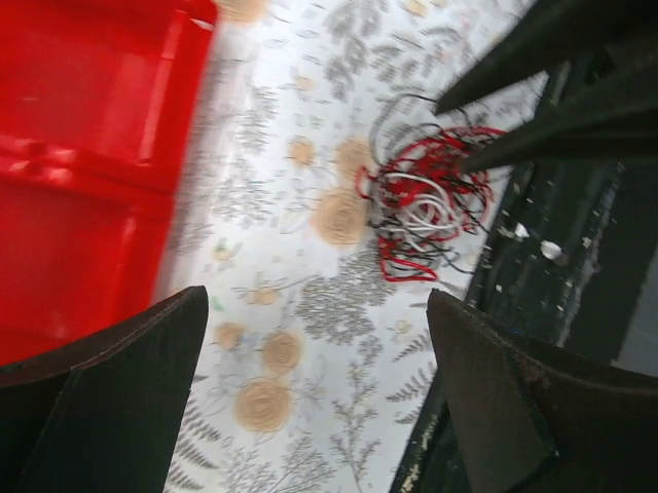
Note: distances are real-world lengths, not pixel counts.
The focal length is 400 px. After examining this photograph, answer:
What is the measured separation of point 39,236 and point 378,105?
248mm

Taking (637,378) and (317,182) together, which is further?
(317,182)

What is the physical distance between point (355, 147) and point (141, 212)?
150mm

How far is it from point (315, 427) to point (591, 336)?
230 mm

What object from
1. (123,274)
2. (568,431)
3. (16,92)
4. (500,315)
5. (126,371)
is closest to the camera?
(568,431)

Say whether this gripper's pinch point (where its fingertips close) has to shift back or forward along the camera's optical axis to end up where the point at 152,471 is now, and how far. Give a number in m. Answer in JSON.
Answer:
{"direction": "back", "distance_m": 0.046}

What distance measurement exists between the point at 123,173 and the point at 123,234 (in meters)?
0.036

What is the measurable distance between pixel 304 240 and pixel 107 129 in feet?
0.497

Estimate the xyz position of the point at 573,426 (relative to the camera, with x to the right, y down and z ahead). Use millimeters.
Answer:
(41, 28, 64)

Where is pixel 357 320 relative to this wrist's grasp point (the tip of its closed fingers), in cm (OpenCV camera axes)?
(2.8, 3.4, 14.5)

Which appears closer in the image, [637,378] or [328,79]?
[637,378]

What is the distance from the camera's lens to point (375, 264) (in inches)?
11.59

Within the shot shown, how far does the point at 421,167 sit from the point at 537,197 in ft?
0.339

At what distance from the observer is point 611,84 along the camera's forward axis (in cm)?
13.0

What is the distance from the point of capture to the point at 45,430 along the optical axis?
0.206 feet

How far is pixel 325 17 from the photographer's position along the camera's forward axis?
0.925ft

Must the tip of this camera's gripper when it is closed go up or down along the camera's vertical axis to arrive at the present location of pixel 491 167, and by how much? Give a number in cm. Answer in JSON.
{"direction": "up", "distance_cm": 5.3}

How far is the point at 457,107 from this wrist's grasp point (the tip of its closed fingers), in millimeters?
106

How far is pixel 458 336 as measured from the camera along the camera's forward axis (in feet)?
0.384

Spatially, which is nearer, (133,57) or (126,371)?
(126,371)

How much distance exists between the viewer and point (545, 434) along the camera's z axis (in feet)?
0.236

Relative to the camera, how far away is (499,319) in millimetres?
312

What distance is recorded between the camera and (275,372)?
0.289m

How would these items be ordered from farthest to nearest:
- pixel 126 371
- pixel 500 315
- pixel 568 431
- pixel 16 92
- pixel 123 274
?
pixel 500 315
pixel 16 92
pixel 123 274
pixel 126 371
pixel 568 431

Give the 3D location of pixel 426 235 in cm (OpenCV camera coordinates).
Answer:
(7.7, -1.1, 29.6)

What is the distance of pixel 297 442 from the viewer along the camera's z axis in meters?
0.293

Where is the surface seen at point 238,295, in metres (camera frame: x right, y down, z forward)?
(-0.058, 0.032, 0.283)
